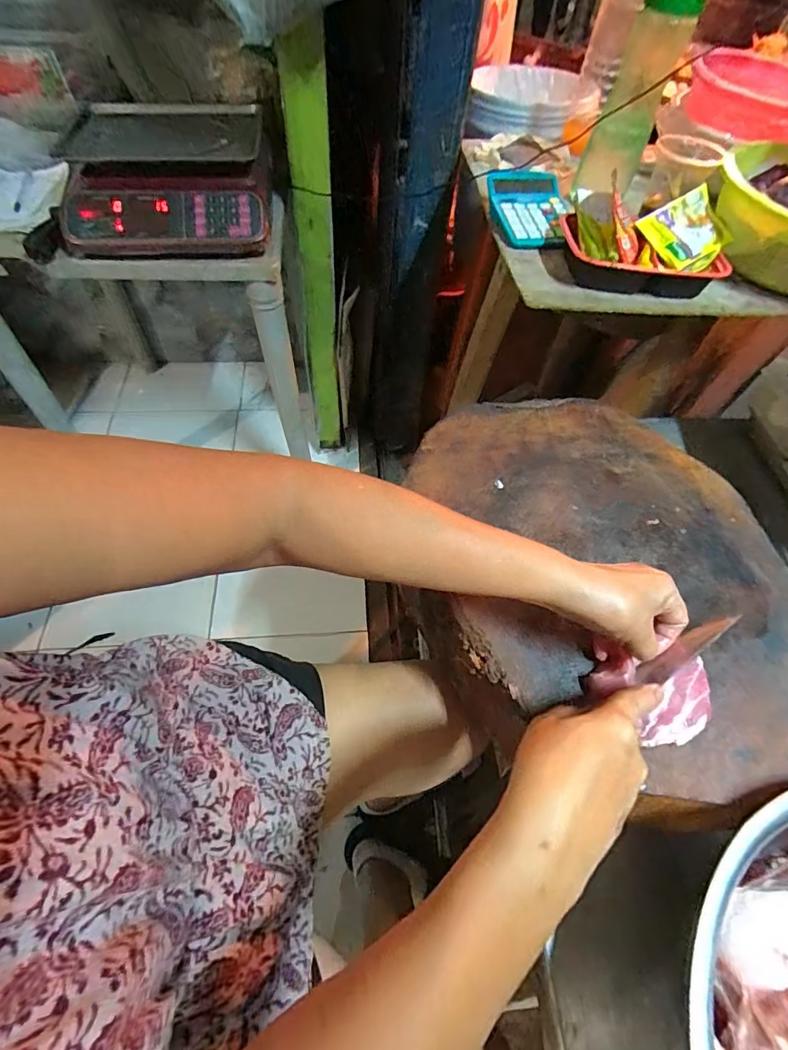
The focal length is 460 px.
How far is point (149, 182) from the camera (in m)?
0.777
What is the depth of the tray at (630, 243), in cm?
64.0
